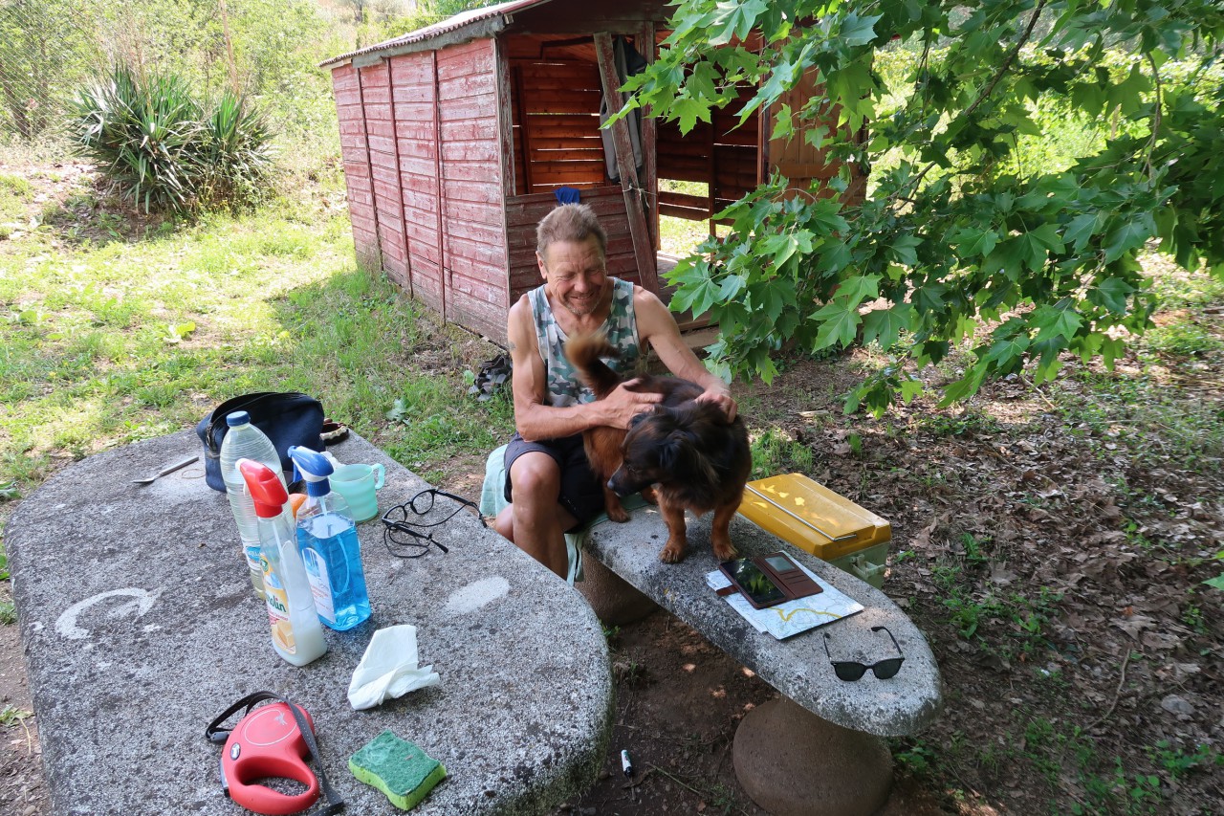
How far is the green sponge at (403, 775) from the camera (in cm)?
134.6
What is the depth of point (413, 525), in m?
2.289
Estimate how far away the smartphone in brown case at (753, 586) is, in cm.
234.8
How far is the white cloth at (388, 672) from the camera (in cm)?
158.4
